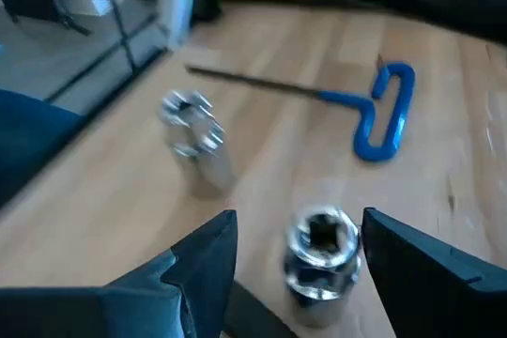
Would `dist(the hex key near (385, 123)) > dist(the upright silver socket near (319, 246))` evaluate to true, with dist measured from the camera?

Yes

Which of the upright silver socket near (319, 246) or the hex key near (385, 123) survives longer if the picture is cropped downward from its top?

The upright silver socket

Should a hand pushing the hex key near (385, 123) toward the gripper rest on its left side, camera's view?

No

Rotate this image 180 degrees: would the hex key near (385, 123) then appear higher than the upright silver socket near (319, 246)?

No

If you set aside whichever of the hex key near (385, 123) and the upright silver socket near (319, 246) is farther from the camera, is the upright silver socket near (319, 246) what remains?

Yes

